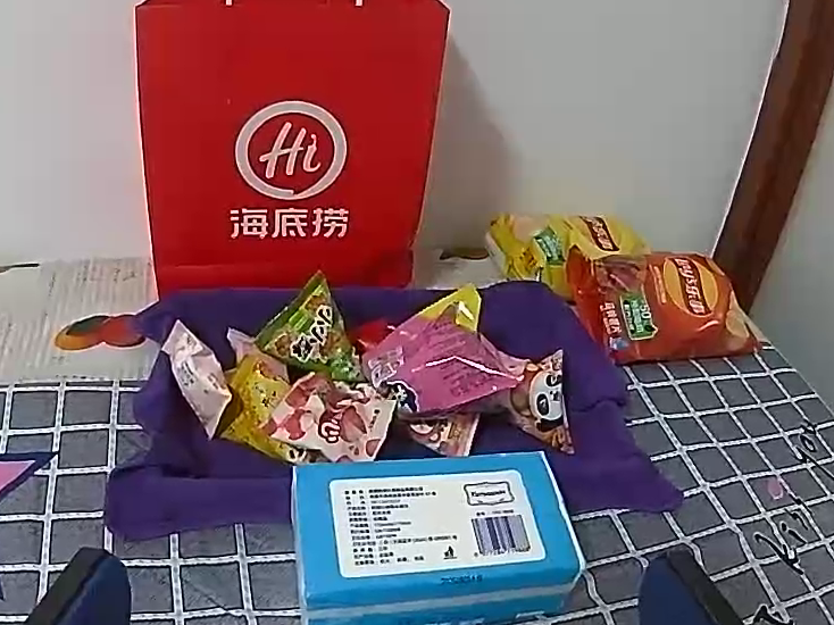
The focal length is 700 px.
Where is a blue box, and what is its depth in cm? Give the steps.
Location: (433, 539)
Endpoints: (432, 459), (445, 624)
Apparent size = sqrt((445 - 432)^2 + (624 - 459)^2) = 166 px
Real size ≈ 9.6 cm
Depth = focal length * real size / apparent size = 700 * 9.6 / 166 = 40.5 cm
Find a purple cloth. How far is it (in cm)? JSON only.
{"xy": [168, 486], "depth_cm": 40.3}
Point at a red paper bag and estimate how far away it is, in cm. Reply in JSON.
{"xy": [289, 135], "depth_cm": 49.9}
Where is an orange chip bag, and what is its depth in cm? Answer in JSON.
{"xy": [664, 305], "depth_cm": 59.6}
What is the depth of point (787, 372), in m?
0.624
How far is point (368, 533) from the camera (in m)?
0.368
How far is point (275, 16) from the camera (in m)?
0.436
